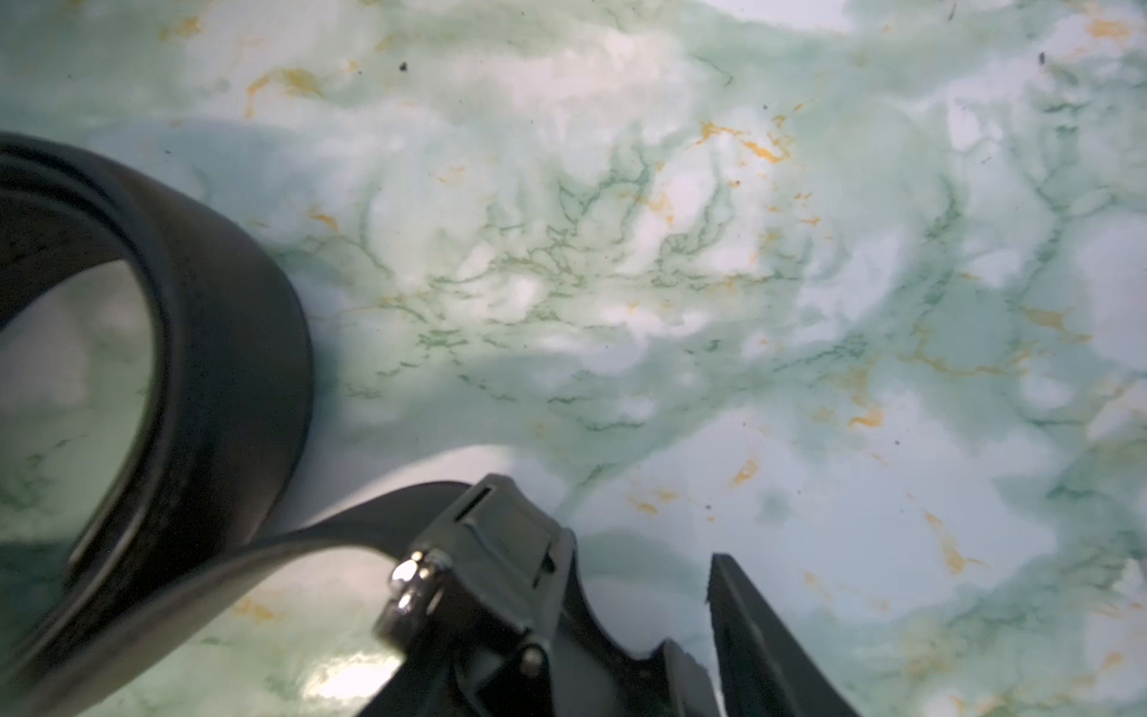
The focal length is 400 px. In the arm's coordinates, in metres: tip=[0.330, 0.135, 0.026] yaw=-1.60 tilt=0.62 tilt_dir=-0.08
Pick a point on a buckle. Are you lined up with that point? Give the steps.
Buckle: at (489, 548)
Spot straight below the gripper: (594, 558)
Gap right in the image ≈ -0.019 m
Gap up in the image ≈ 0.014 m
Image right, in the arm's axes = (cos(yaw), sin(yaw)) = (cos(-1.60), sin(-1.60)) = (-0.029, -1.000)
Image up, in the arm's axes = (-sin(yaw), cos(yaw)) = (1.000, -0.029)
Move = gap right × image right + gap up × image up = -0.019 × (-0.029, -1.000) + 0.014 × (1.000, -0.029) = (0.015, 0.019) m
New position = tip + move = (0.330, 0.135) + (0.015, 0.019) = (0.345, 0.154) m
Length of the move = √(0.015² + 0.019²) = 0.024 m
Lined up (within 0.02 m)? 0.024 ≥ 0.02, so no
